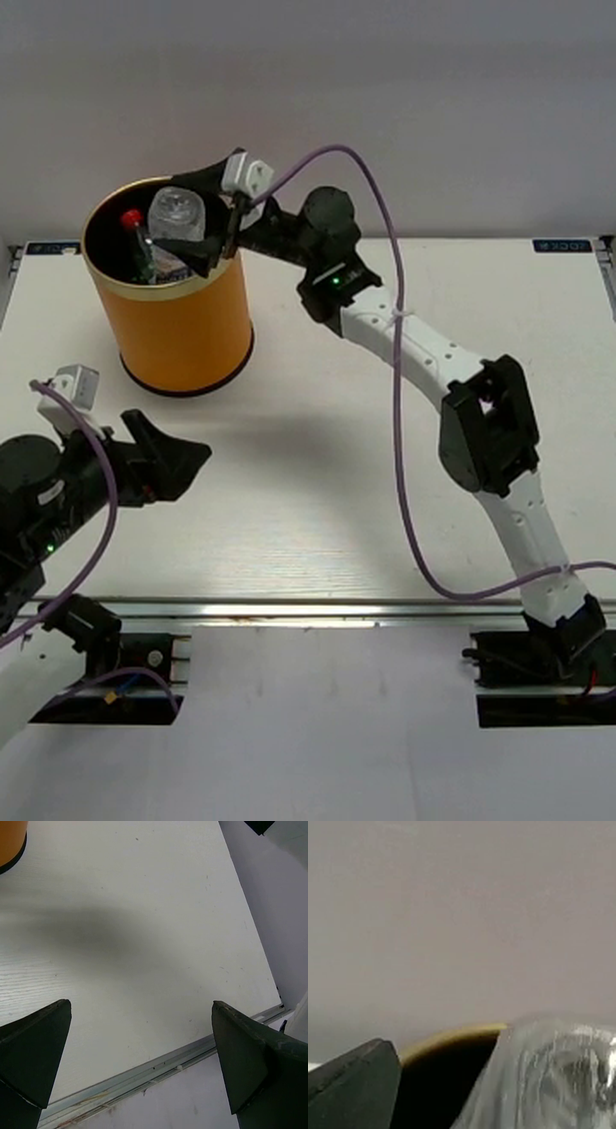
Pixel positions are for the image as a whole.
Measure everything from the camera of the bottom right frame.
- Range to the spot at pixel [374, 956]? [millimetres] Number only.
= 618
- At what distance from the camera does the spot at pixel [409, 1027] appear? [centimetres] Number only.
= 67.1
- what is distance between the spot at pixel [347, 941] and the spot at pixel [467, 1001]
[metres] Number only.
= 0.135
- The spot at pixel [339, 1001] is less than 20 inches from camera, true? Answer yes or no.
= No.
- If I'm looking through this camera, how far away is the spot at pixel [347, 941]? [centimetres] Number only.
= 60.5
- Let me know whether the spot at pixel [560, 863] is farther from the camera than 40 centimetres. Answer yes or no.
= Yes.
